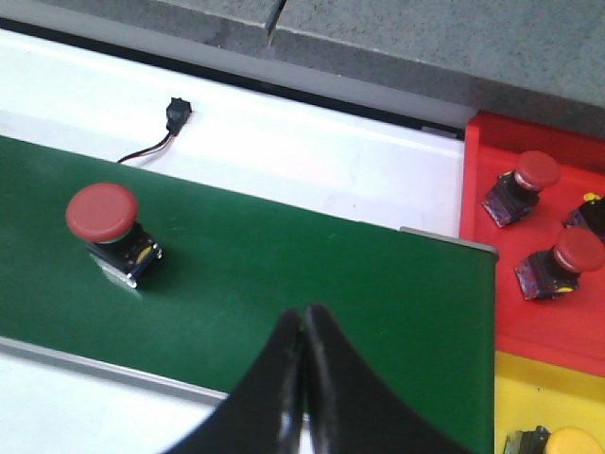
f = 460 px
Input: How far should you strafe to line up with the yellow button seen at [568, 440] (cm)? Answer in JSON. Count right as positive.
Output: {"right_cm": 16.3}
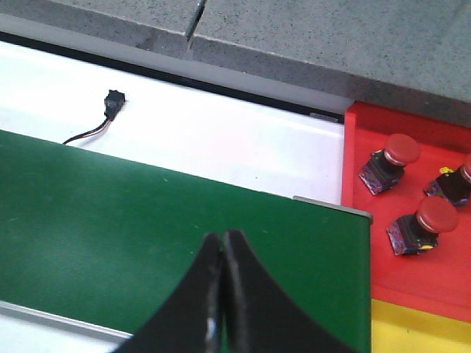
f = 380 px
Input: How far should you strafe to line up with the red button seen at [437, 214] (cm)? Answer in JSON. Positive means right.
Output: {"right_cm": 20.5}
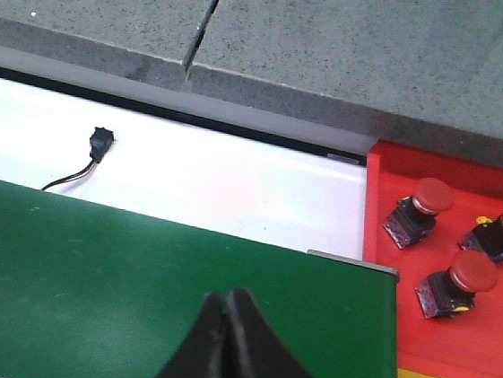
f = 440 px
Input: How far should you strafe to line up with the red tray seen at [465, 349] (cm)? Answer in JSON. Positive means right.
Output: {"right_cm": 21.9}
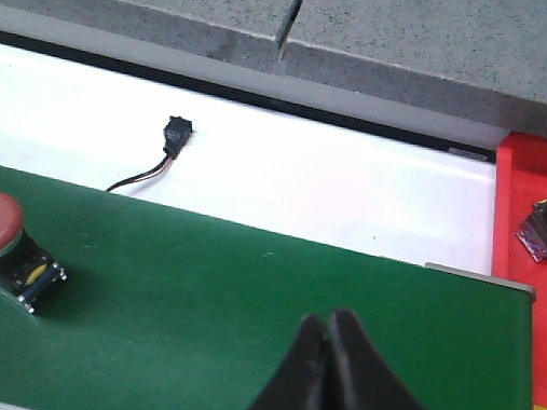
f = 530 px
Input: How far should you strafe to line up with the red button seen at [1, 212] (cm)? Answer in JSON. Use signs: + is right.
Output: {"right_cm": -17.2}
